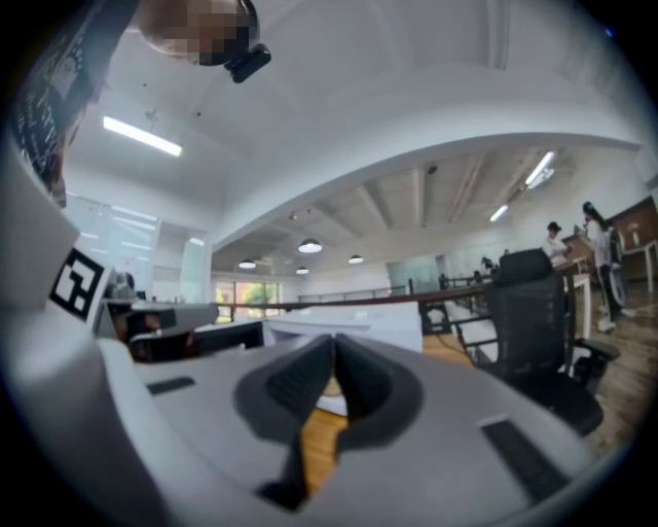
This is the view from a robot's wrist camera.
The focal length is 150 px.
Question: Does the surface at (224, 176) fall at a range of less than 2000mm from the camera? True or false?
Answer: false

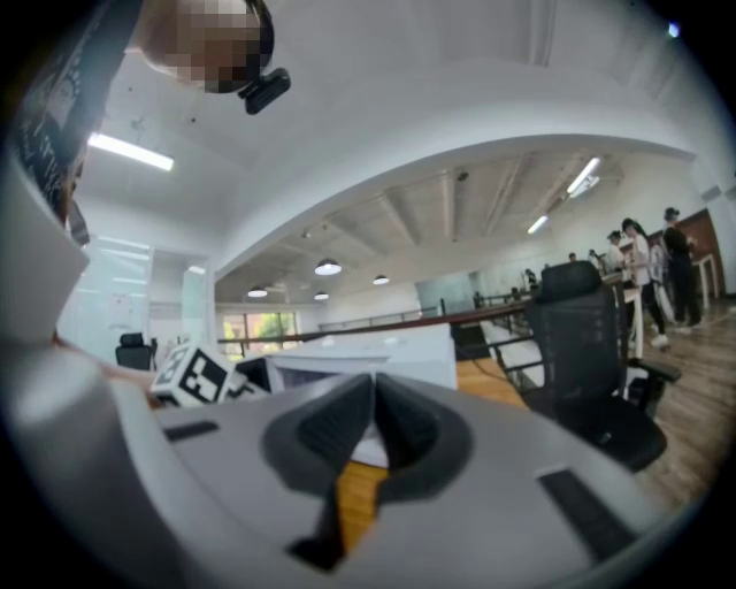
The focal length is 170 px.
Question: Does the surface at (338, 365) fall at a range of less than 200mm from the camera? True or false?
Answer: false

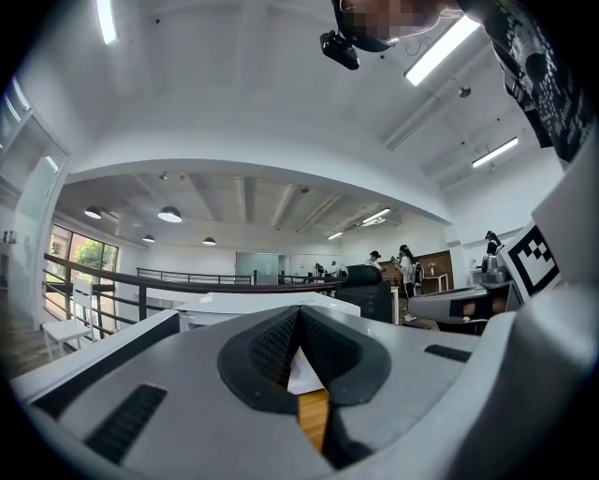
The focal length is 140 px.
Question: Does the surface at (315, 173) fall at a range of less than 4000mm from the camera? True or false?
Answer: true

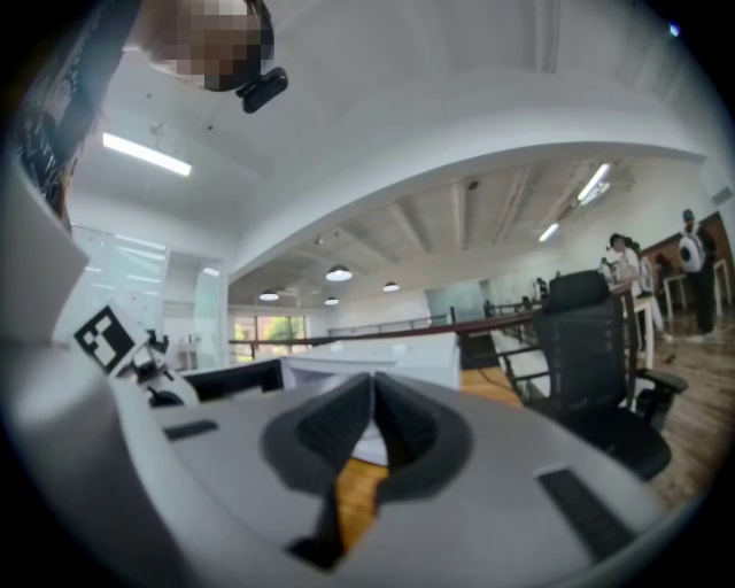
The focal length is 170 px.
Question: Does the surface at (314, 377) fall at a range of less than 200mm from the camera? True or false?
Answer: false

